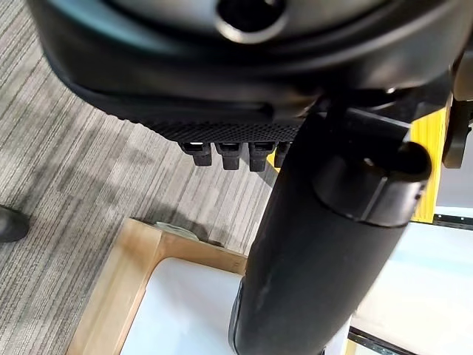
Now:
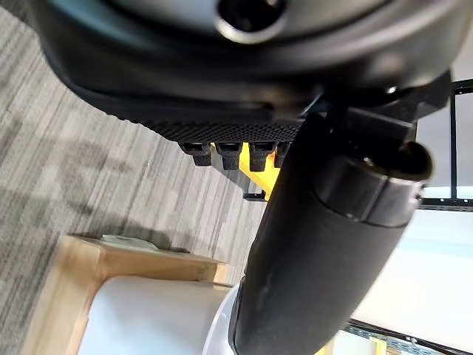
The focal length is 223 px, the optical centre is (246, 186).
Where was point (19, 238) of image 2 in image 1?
[93, 217]
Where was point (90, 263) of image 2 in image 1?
[152, 243]
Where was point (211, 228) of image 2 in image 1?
[245, 226]
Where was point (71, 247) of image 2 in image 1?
[134, 228]
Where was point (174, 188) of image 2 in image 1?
[217, 186]
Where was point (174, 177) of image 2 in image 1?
[217, 176]
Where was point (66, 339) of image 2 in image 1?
[127, 306]
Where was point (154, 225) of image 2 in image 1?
[197, 218]
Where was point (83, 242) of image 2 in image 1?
[144, 225]
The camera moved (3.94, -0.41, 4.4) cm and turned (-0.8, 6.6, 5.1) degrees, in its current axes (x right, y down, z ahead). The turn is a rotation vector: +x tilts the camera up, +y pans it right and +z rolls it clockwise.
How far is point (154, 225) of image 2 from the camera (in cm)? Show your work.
Match in image 1: (197, 218)
Lens distortion: small
Without the rotation = (197, 218) rotated by (0.8, -6.6, -5.1) degrees = (172, 221)
Parallax in x = 172 - 154 = 18 px
Pixels from centre = 172 - 246 = -74 px
Depth = (focal length * move right - pixels from centre * move ahead) / parallax = (223 * 3.94 - (-74) * 4.4) / 18 = (878.62 - (-325.6)) / 18 = 1204.22 / 18 = 66.9 cm
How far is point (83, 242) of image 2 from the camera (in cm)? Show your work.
Match in image 1: (144, 225)
Lens distortion: small
Without the rotation = (144, 225) rotated by (0.8, -6.6, -5.1) degrees = (116, 235)
Parallax in x = 116 - 83 = 33 px
Pixels from centre = 116 - 246 = -130 px
Depth = (focal length * move right - pixels from centre * move ahead) / parallax = (223 * 3.94 - (-130) * 4.4) / 33 = (878.62 - (-572)) / 33 = 1450.62 / 33 = 44.0 cm
